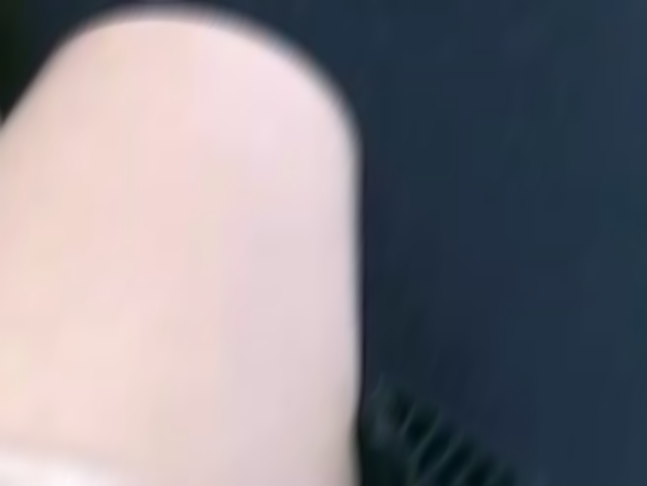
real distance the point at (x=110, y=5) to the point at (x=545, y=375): 17.2 centimetres
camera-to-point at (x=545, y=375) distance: 29.0 centimetres
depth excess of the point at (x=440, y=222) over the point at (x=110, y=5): 5.4 centimetres
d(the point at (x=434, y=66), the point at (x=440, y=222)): 4.8 centimetres
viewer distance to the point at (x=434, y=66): 27.4 centimetres
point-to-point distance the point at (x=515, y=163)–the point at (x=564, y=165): 2.5 centimetres
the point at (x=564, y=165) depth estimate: 30.6 centimetres
